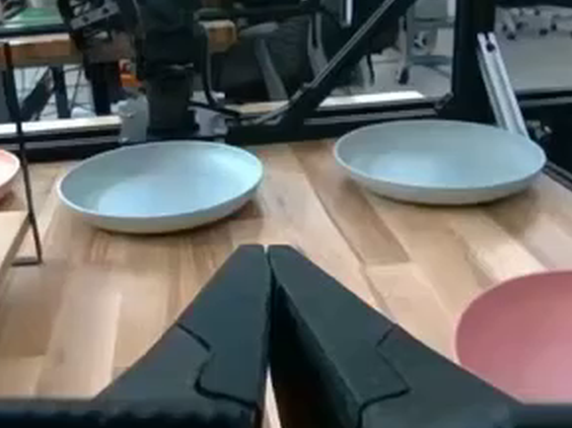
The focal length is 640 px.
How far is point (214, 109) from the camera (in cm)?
77.8
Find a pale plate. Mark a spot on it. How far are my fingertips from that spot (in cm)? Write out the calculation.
Where the fingertips would meet: at (272, 274), depth: about 11.0 cm
Pale plate: at (154, 188), depth: about 63.7 cm
Forward = object depth - fingertip depth = 63.7 - 11.0 = 52.7 cm
Right of the fingertips: about -6.8 cm
Down from the fingertips: about 0.6 cm
Straight-line distance = sqrt(forward^2 + right^2 + down^2) = sqrt(52.7^2 + (-6.8)^2 + 0.6^2) = 53.1 cm
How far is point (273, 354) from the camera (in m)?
0.088
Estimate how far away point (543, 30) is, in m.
4.584
